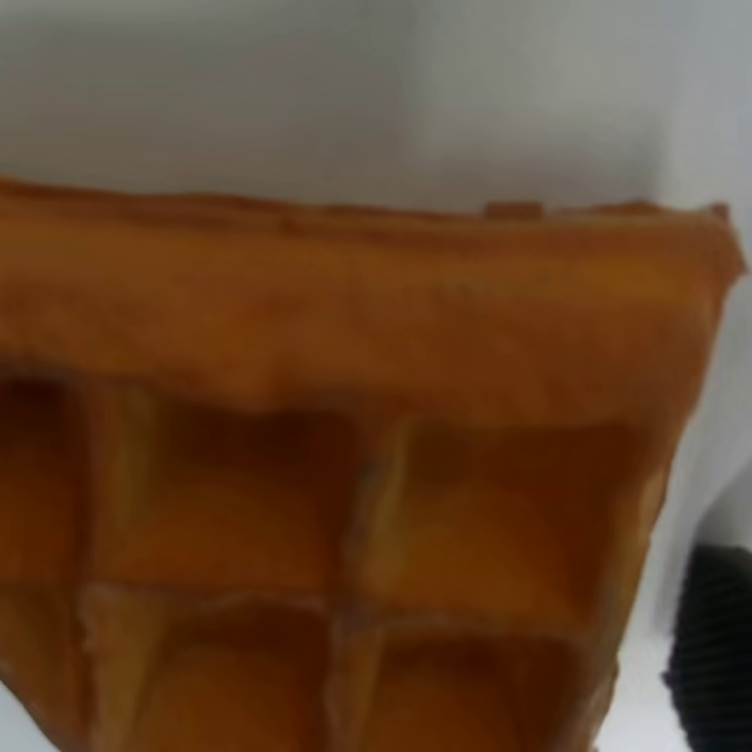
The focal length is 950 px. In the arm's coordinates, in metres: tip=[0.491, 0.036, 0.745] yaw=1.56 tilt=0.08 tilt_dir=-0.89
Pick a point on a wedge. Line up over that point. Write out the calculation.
Wedge: pixel (287, 666)
Going straight down, the gripper lands at: (309, 614)
Gap right in the picture ≈ -0.003 m
Gap up in the picture ≈ 0.010 m, after correcting for the viewing angle (in raw pixels, the point is below the landing spot)
Picture right, in the arm's axes = (cos(yaw), sin(yaw)) = (cos(1.56), sin(1.56)) = (0.011, 1.000)
Picture up, in the arm's axes = (-sin(yaw), cos(yaw)) = (-1.000, 0.011)
Move = gap right * picture right + gap up * picture up = -0.003 * (0.011, 1.000) + 0.010 * (-1.000, 0.011) = (-0.010, -0.003) m
Target = tip + move = (0.491, 0.036) + (-0.010, -0.003) = (0.481, 0.033) m
Distance to move = sqrt((-0.010)^2 + (-0.003)^2) = 0.010 m
Already lined up (within 0.02 m)? 0.010 < 0.02, so yes
